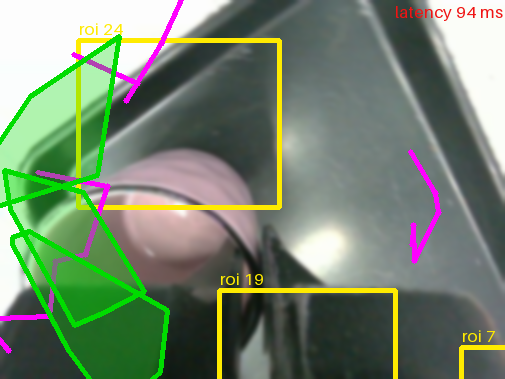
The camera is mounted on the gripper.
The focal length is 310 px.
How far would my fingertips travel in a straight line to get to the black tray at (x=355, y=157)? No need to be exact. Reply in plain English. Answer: 85mm away.
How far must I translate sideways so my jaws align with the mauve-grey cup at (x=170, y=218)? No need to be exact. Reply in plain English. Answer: Approximately 50mm left.
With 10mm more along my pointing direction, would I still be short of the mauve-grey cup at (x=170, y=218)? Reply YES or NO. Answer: YES
